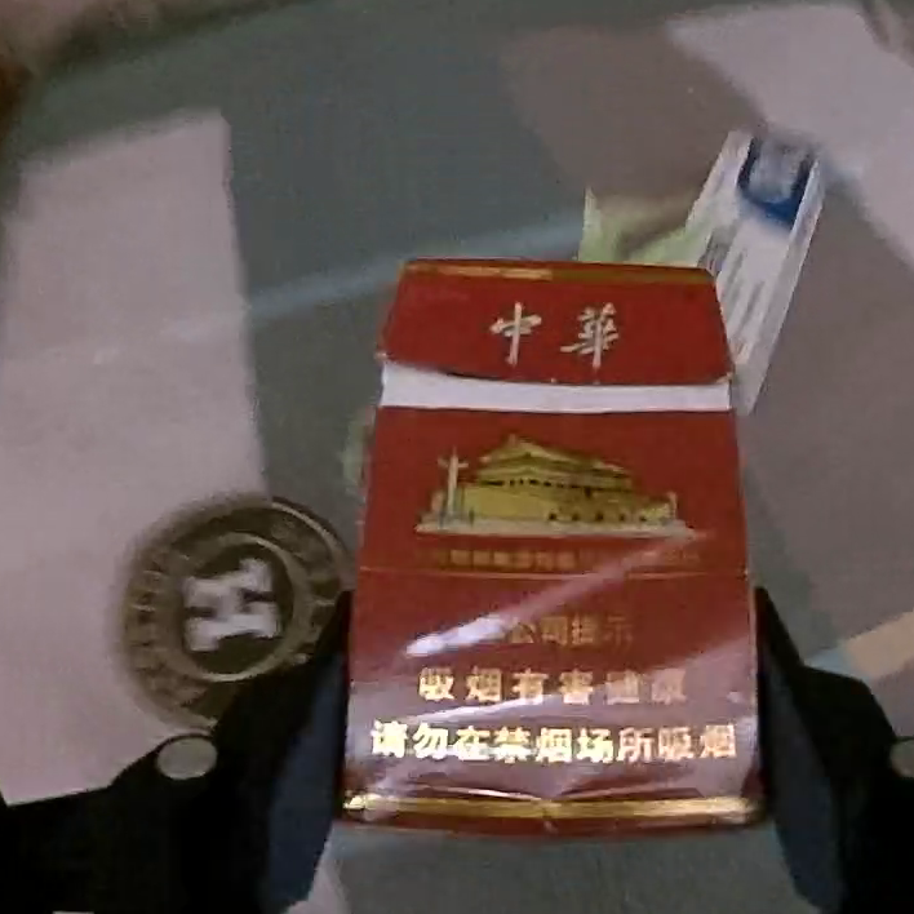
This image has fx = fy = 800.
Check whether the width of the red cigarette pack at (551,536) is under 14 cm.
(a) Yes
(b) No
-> a
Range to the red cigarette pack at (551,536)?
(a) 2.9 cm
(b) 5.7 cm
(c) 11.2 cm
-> c
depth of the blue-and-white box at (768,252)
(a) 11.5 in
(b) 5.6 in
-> a
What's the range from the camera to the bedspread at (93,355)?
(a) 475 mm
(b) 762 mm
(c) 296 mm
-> c
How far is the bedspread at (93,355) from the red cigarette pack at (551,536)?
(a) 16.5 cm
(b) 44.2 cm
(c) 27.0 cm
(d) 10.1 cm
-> c
